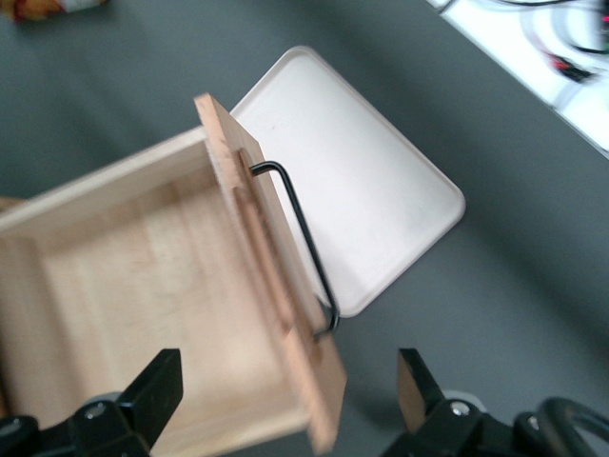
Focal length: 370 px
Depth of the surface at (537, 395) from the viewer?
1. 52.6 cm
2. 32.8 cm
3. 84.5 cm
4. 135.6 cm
1
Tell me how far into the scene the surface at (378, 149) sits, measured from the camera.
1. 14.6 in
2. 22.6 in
2
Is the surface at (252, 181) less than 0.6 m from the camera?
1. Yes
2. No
1
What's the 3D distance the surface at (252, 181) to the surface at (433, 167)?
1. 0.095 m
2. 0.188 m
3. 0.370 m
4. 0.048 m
3
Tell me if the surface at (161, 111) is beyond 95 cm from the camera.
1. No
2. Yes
1
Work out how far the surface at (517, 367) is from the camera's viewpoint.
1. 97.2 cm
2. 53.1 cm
2
